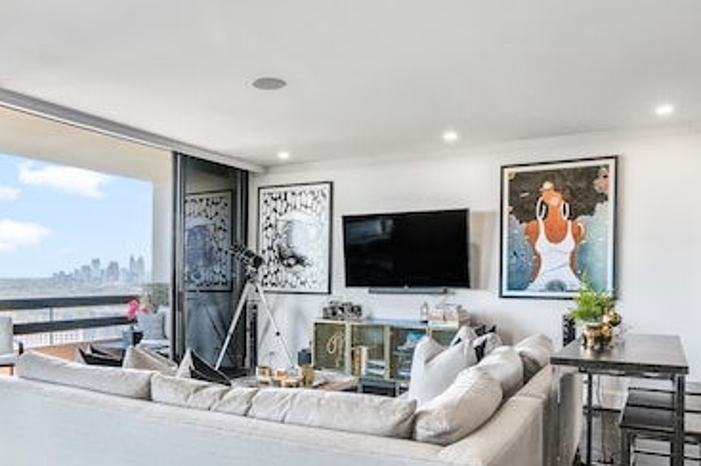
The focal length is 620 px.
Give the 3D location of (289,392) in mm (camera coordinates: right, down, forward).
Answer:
(-212, 550, 2077)

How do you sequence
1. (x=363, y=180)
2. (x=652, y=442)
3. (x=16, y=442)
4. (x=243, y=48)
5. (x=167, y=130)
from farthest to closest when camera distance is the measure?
(x=363, y=180), (x=167, y=130), (x=652, y=442), (x=243, y=48), (x=16, y=442)

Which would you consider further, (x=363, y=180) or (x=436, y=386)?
(x=363, y=180)

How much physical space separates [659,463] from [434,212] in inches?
116

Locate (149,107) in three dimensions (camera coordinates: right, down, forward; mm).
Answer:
(-1530, -940, 4694)

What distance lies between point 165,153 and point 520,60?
11.9ft

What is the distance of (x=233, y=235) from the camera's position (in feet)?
22.7

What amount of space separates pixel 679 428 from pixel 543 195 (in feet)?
11.8

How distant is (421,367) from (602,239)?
123 inches

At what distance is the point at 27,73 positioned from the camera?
387cm

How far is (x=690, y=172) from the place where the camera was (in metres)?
5.39

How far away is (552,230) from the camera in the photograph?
574 centimetres

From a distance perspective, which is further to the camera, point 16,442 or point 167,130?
point 167,130

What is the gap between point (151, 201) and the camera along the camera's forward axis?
6.28 m

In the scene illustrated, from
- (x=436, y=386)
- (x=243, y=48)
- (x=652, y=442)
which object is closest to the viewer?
(x=436, y=386)

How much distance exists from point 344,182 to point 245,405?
4.82m

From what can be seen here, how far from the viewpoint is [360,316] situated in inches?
253

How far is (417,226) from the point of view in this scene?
6183 mm

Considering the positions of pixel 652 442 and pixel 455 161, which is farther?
pixel 455 161

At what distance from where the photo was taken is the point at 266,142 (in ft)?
19.4

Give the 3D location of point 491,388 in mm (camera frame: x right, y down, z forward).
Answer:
(493, 554, 2203)

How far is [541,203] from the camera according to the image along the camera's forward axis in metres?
5.79

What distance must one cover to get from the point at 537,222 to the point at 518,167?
0.54 meters
